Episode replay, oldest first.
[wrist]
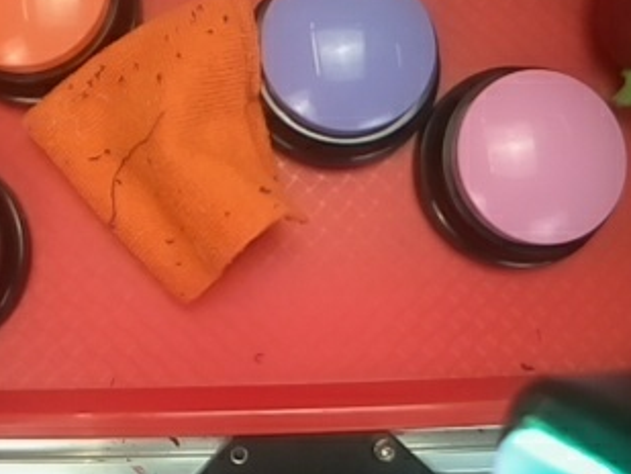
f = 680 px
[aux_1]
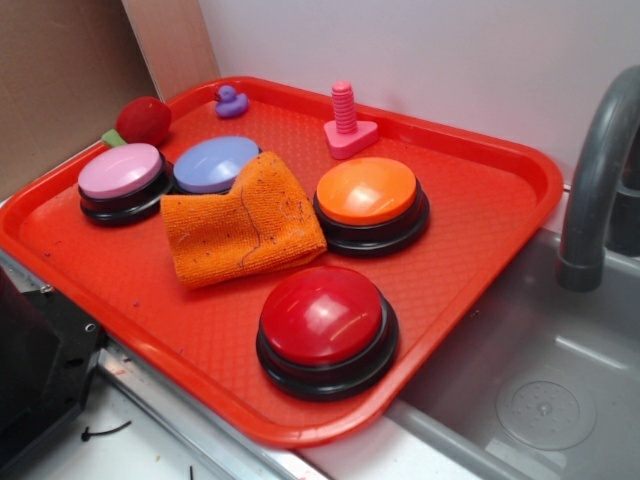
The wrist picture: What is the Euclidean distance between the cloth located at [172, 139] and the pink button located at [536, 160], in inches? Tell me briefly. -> Straight line: 5.4 inches.
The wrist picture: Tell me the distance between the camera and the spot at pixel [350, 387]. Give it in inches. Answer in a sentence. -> It's about 10.9 inches away.
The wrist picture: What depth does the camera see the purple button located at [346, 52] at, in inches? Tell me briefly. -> About 10.2 inches.
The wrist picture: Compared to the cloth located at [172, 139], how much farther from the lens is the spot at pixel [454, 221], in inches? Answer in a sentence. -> My estimate is 1.5 inches.
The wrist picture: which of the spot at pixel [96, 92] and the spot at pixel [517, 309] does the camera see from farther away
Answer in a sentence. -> The spot at pixel [517, 309] is further away.
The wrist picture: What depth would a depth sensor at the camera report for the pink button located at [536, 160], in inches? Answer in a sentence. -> The pink button located at [536, 160] sits about 10.4 inches away.
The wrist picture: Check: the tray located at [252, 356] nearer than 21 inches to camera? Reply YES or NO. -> YES
